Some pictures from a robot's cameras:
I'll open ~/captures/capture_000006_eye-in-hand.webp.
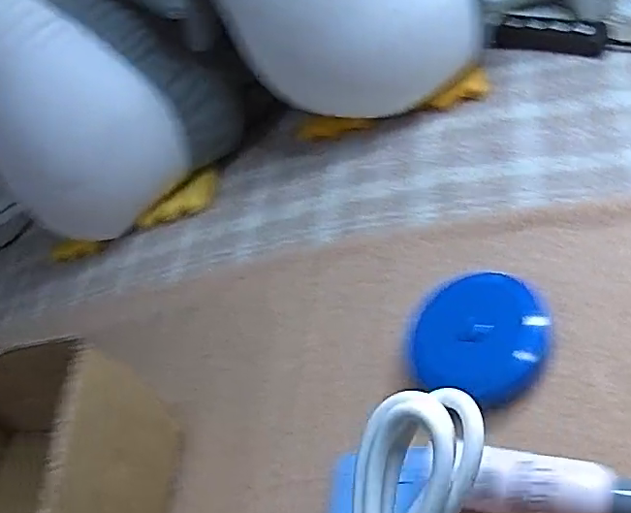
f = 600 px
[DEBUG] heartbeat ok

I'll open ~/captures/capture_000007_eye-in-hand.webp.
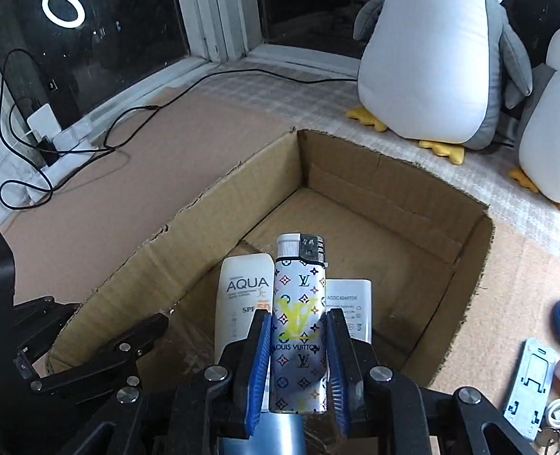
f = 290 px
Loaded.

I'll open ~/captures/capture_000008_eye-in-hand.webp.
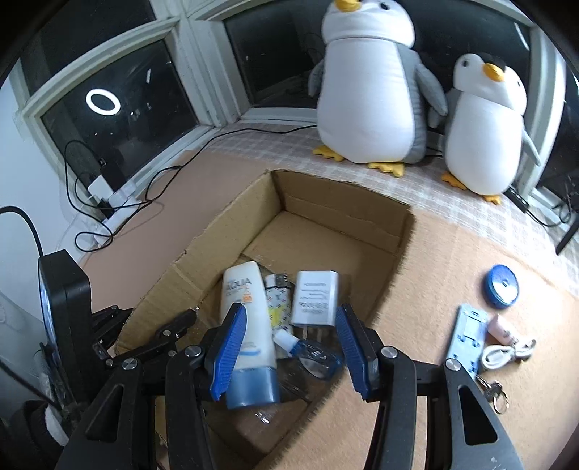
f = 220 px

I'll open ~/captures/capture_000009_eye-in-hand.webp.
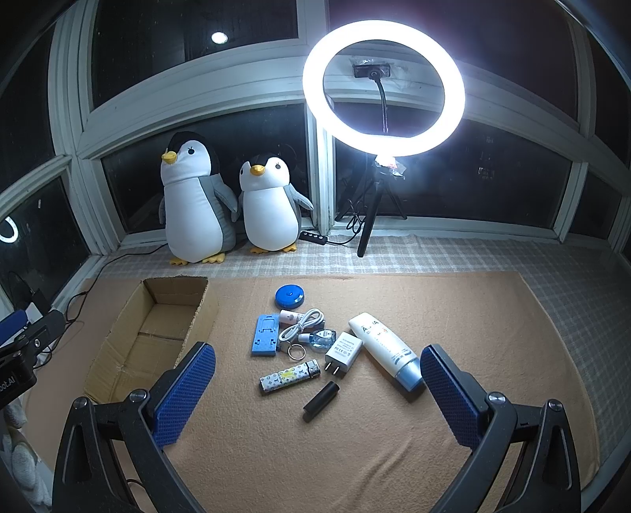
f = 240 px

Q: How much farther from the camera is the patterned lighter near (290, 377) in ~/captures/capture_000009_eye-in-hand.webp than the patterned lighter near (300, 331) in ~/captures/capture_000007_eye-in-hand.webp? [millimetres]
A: 191mm
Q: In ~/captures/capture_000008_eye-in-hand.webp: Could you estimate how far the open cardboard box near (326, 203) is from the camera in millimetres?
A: roughly 231mm
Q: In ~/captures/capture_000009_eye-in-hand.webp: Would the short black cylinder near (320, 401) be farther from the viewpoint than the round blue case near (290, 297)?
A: no
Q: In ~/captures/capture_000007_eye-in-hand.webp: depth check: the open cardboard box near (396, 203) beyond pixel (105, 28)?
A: no
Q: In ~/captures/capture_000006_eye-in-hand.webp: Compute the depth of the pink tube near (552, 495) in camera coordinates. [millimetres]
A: roughly 141mm
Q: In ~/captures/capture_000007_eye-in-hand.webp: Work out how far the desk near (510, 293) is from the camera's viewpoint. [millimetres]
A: roughly 178mm
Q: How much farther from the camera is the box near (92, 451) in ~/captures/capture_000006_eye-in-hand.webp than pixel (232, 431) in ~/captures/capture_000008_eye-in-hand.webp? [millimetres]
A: 54mm
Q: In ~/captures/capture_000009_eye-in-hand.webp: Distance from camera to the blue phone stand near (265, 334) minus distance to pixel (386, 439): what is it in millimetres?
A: roughly 125mm
